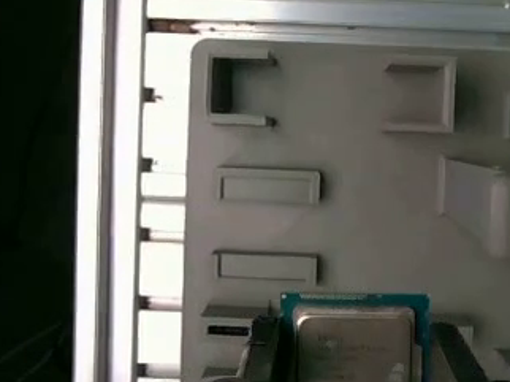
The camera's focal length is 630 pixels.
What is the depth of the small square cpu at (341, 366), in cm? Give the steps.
Physical size ≈ 3.2 cm
Opposite edges: (293, 366), (422, 366)
Apparent size = 422 - 293 = 129 px
Depth = focal length * physical size / apparent size = 630 * 3.2 / 129 = 15.6 cm
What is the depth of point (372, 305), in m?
0.158
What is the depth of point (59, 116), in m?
1.183
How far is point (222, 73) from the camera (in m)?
0.329
